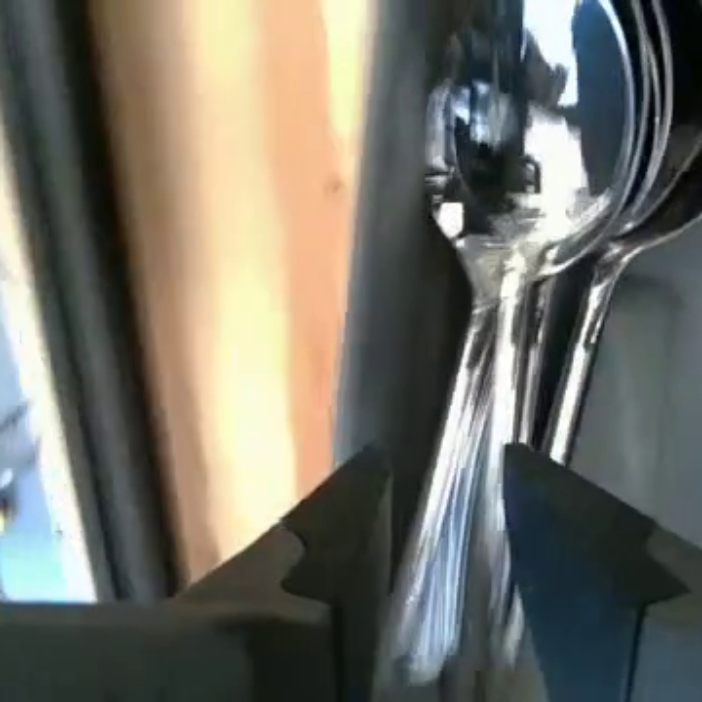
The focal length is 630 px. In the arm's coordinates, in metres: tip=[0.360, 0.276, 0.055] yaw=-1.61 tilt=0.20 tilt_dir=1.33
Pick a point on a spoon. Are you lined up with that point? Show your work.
Spoon: pixel (482, 390)
Spot straight below the gripper: (475, 396)
Gap right in the image ≈ 0.002 m
Gap up in the image ≈ 0.001 m
Image right, in the arm's axes = (cos(yaw), sin(yaw)) = (cos(-1.61), sin(-1.61)) = (-0.039, -0.999)
Image up, in the arm's axes = (-sin(yaw), cos(yaw)) = (0.999, -0.039)
Move = gap right × image right + gap up × image up = 0.002 × (-0.039, -0.999) + 0.001 × (0.999, -0.039) = (0.001, -0.002) m
Goal = tip + move = (0.360, 0.276) + (0.001, -0.002) = (0.361, 0.274) m
Distance to move = √(0.001² + (-0.002)²) = 0.002 m
Lined up (within 0.02 m)? 0.002 < 0.02, so yes
